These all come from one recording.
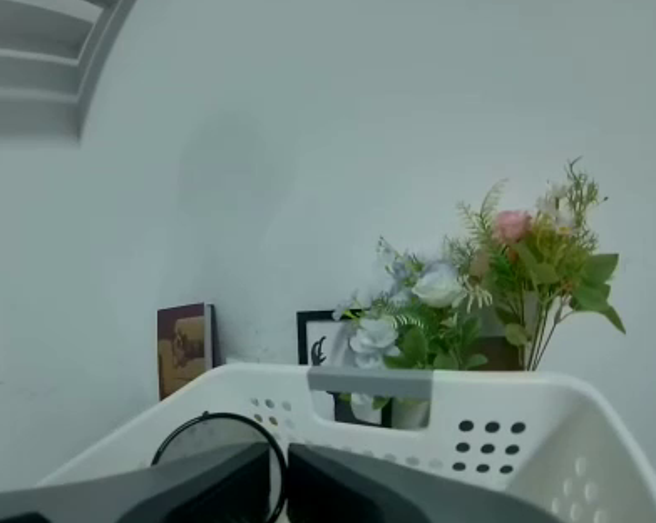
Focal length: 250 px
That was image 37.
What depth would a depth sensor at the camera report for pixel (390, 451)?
Pixel (390, 451) sits about 13.7 centimeters away.
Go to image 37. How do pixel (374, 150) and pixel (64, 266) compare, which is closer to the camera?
Pixel (374, 150) is the nearer one.
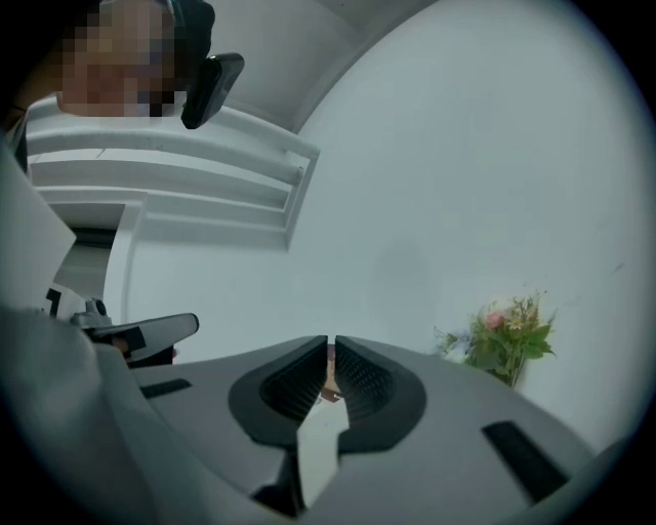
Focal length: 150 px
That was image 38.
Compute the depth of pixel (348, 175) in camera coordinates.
It's 64.7 centimeters away.
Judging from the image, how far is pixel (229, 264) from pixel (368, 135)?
approx 97.1 centimeters
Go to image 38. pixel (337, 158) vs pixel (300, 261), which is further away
Probably pixel (300, 261).
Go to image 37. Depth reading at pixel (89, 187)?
Somewhere near 57.9 centimeters.
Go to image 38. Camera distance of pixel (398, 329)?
The depth is 43.6 centimeters.
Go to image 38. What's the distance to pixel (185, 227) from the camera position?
The camera is 68.4 centimeters from pixel (185, 227).
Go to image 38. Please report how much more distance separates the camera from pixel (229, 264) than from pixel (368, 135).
24.5 centimeters, approximately.
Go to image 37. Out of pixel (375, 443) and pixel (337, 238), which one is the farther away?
Pixel (337, 238) is further.
